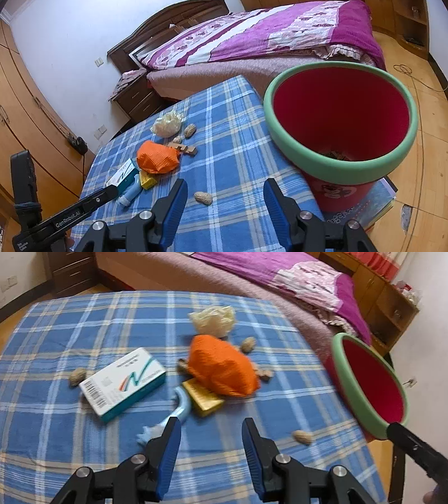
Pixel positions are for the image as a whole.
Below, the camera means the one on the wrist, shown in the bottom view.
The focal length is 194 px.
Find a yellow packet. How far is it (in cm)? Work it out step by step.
Position in the image: (202, 399)
Edges: (194, 378), (213, 411)
Size in pixels = √((213 - 194)² + (411 - 378)²) = 38 px
Physical size ≈ 4.2 cm
Depth = focal length · physical size / size in pixels = 194 · 4.2 / 38 = 21.4 cm
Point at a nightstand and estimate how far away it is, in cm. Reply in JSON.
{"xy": [68, 262], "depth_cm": 100.4}
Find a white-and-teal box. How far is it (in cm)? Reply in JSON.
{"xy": [123, 383], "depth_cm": 18.6}
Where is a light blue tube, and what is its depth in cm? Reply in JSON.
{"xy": [184, 407], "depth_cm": 19.1}
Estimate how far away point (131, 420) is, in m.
0.182
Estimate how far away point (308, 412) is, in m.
0.240
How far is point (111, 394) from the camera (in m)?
0.174
